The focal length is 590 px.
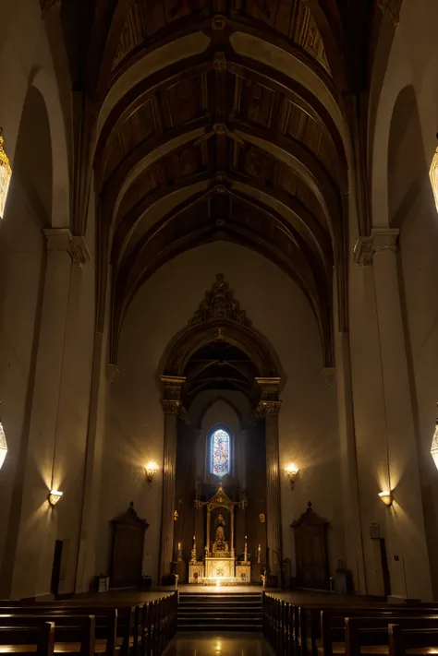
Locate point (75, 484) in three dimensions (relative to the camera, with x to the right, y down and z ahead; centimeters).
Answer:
(-315, 344, 1280)

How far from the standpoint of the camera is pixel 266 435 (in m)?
17.8

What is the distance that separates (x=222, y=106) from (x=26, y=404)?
917 centimetres

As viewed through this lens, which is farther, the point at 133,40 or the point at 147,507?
the point at 147,507

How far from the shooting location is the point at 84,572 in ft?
43.4

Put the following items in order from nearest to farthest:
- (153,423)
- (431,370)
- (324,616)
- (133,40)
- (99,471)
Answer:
(324,616) < (431,370) < (133,40) < (99,471) < (153,423)

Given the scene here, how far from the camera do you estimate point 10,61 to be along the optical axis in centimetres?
648

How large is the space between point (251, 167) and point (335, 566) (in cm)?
1135

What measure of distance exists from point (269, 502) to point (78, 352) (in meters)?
7.82

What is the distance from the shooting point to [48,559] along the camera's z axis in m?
9.73

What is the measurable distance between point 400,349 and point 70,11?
8272 mm

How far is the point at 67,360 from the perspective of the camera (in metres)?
10.8

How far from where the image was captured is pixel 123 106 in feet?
42.8

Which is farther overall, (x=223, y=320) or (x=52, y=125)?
(x=223, y=320)

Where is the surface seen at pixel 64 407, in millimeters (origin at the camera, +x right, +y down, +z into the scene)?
(-2838, 1457, 10727)

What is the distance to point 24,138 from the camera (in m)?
10.5

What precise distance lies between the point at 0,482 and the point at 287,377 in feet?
35.8

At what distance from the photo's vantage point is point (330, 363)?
17406 millimetres

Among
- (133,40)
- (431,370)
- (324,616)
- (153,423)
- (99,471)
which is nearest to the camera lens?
(324,616)

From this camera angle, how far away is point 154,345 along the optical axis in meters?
18.5

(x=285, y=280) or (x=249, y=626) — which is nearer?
(x=249, y=626)

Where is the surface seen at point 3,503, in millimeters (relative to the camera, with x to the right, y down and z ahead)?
(-3244, 2640, 8797)

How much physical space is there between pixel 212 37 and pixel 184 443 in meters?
14.0
